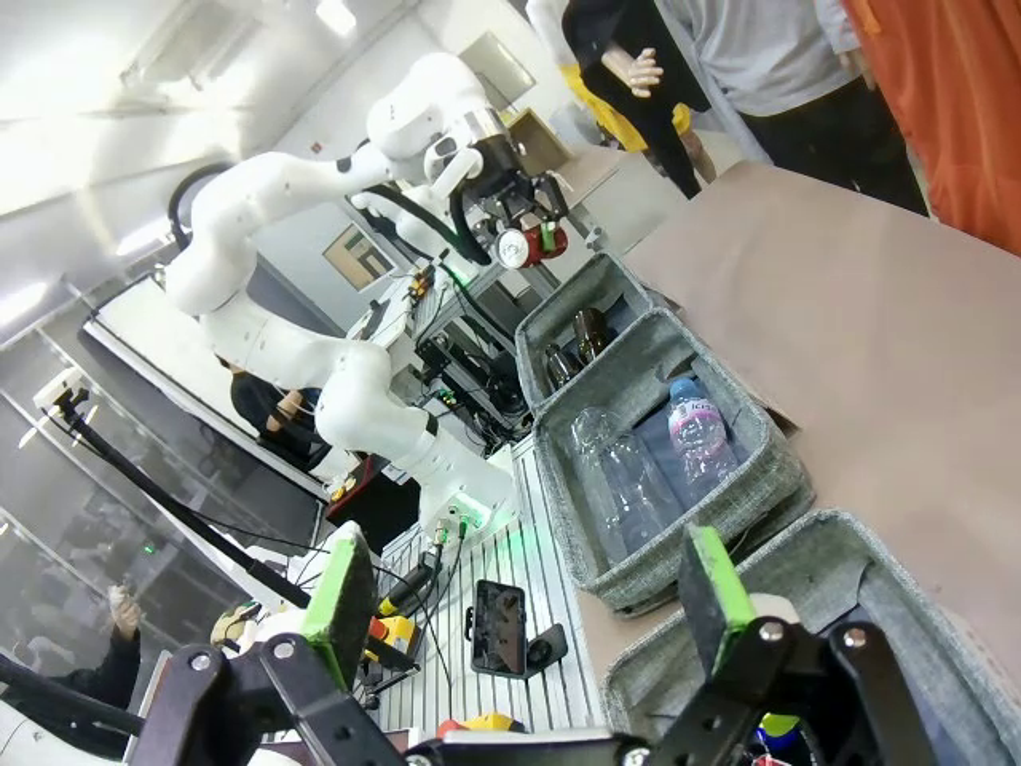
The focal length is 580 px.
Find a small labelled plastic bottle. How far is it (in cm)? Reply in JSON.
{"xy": [704, 447], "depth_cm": 58.3}
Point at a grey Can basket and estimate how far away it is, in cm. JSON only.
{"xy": [768, 493], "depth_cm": 44.1}
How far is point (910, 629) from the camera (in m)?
0.31
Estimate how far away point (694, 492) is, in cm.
56.5
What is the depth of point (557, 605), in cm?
81.6
